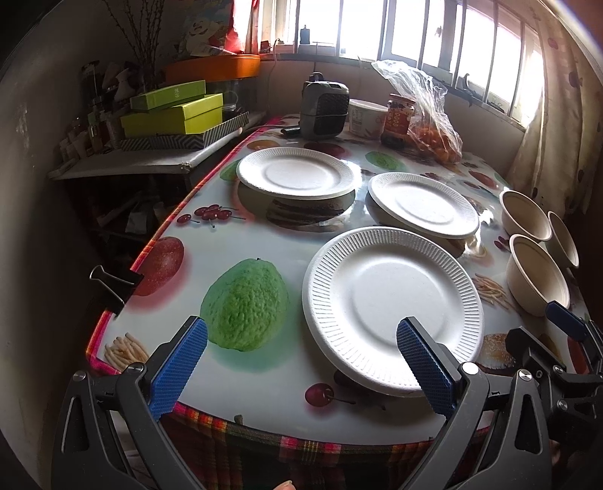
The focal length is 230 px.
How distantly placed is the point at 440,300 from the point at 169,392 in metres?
0.22

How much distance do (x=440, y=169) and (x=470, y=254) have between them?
0.956 ft

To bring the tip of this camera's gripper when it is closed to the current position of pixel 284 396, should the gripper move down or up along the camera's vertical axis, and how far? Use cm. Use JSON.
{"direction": "down", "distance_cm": 6.1}

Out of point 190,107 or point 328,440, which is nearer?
point 328,440

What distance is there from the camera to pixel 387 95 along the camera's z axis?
60.1 cm

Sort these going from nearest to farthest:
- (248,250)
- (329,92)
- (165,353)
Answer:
(165,353)
(248,250)
(329,92)

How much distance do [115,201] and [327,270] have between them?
0.89m

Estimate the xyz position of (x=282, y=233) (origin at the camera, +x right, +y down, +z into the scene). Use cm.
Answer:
(-1.8, -2.1, 24.7)

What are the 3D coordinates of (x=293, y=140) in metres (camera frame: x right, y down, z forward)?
(-0.015, -0.238, 0.451)

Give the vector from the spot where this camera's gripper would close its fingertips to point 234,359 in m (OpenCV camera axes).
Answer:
(-0.047, 0.042, 0.020)

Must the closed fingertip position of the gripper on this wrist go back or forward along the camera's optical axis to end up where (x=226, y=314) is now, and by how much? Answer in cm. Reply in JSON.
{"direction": "forward", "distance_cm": 4.6}

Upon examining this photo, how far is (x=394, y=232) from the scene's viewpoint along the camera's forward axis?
237 mm

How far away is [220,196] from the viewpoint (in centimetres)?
28.8

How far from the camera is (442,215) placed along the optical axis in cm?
28.7

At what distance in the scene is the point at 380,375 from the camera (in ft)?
0.44

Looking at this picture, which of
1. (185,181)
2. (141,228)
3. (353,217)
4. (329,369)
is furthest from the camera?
(141,228)

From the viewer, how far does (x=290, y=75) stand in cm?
60.7

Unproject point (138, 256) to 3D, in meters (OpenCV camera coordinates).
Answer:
(-0.178, 0.004, 0.211)

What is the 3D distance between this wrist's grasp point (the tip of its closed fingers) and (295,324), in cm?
4.8

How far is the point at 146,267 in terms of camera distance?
0.661ft

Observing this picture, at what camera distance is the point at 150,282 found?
0.19 metres

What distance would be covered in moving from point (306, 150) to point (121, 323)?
1.220ft

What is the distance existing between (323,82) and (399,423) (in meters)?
0.53

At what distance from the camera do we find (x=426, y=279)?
20.8 cm

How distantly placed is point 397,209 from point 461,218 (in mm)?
109

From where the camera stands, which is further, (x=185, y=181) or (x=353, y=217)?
(x=185, y=181)
